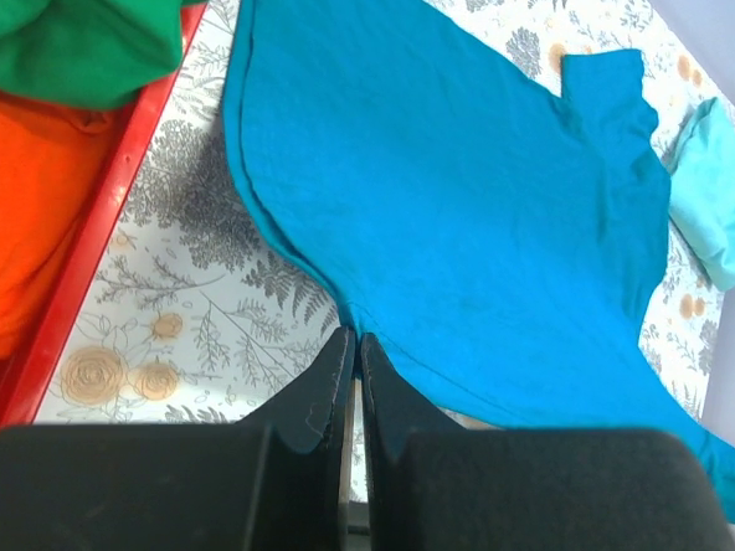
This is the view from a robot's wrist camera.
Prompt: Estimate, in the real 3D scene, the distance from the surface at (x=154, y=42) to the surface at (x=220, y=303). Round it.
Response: approximately 7 inches

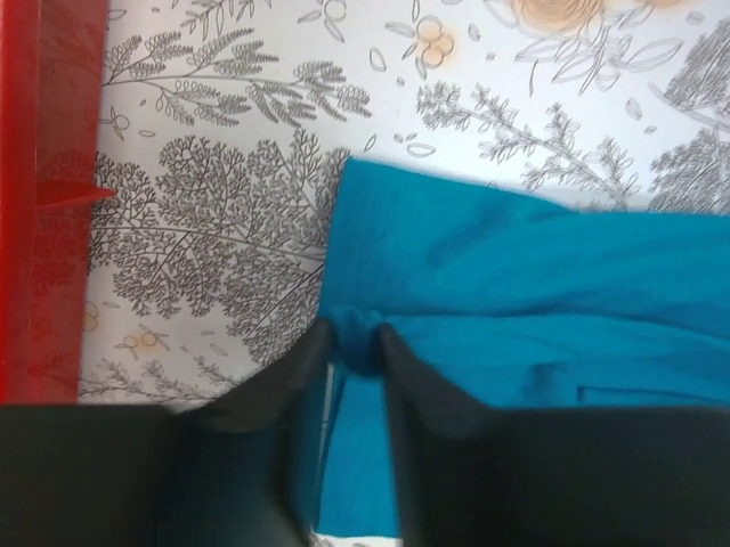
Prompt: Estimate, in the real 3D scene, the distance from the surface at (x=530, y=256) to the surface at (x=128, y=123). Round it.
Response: approximately 7 inches

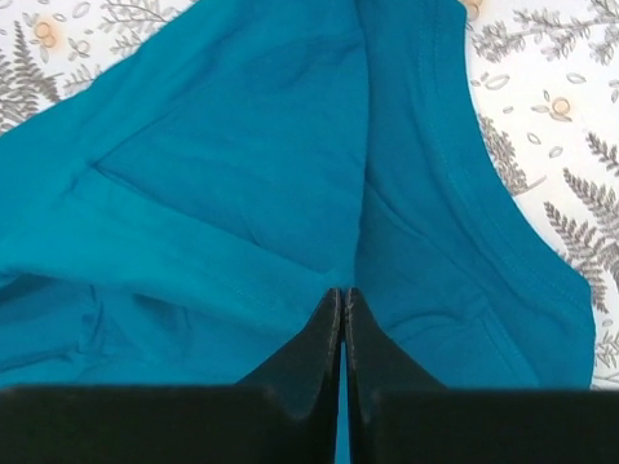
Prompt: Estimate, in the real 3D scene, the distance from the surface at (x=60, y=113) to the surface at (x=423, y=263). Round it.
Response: approximately 8 inches

